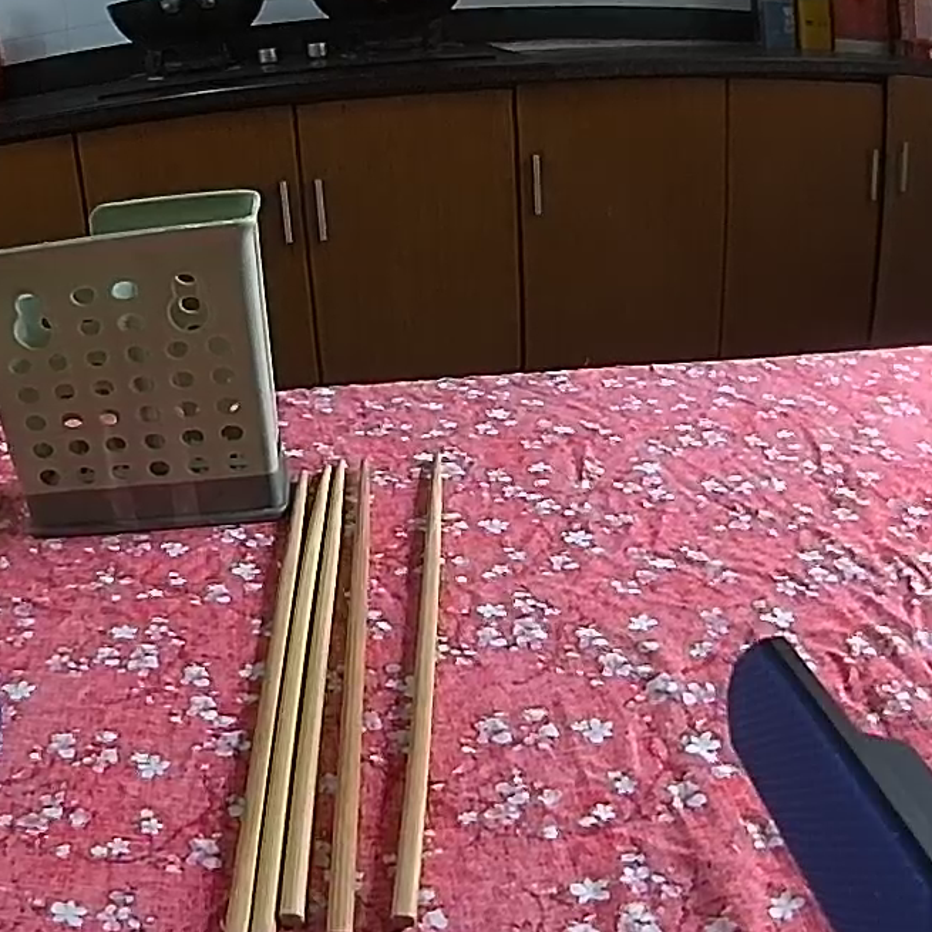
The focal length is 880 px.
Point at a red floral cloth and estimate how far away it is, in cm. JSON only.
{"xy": [867, 589], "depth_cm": 31.3}
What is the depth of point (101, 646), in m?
0.324
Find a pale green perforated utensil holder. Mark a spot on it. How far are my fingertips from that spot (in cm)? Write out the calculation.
Where the fingertips would meet: at (372, 645), depth ≈ 12.9 cm
Pale green perforated utensil holder: at (134, 389), depth ≈ 37.7 cm
Forward = object depth − fingertip depth = 37.7 − 12.9 = 24.8 cm
Right of the fingertips ≈ -10.2 cm
Down from the fingertips ≈ -4.3 cm
Straight-line distance = √(forward² + right² + down²) = √(24.8² + (-10.2)² + (-4.3)²) = 27.2 cm
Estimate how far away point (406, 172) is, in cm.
147.3
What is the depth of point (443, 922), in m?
0.207
